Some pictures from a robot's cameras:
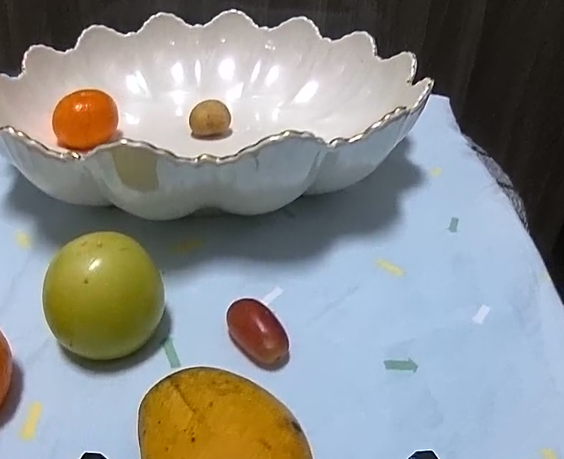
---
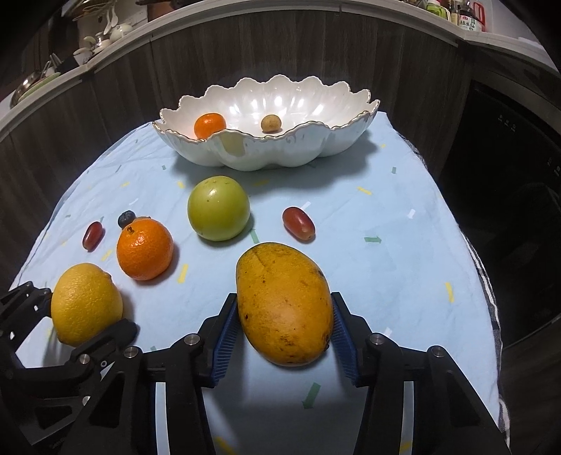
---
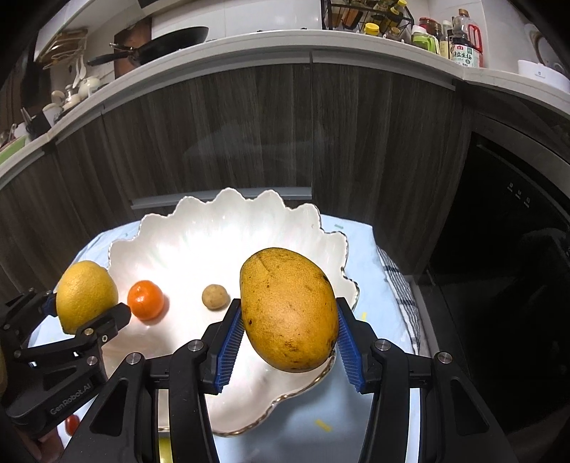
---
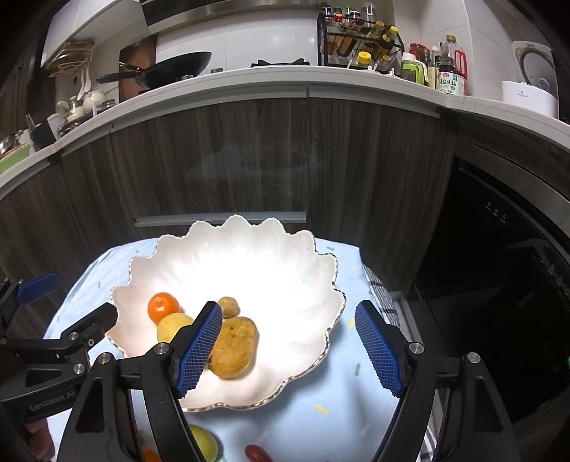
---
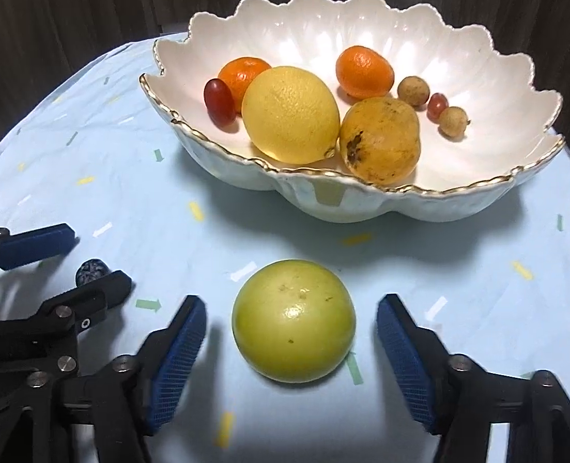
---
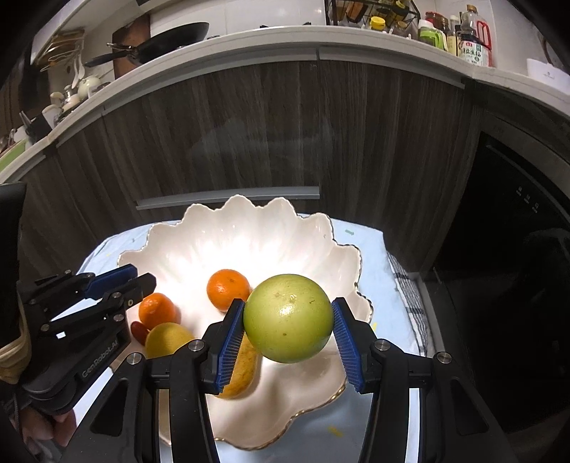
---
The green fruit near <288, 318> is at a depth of 0.091 m.
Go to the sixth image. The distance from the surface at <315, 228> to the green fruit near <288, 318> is 0.168 m.
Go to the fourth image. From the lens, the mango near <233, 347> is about 0.196 m away.
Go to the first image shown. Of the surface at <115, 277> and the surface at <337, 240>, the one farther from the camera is the surface at <337, 240>.
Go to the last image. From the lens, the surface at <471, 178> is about 0.392 m away.
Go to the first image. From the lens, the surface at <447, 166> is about 0.315 m away.
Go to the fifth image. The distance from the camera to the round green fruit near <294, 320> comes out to 0.101 m.
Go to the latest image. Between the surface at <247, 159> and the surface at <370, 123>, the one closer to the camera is the surface at <370, 123>.
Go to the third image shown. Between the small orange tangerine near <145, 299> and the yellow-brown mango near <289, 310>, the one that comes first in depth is the yellow-brown mango.
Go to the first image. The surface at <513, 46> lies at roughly 0.598 m from the camera.
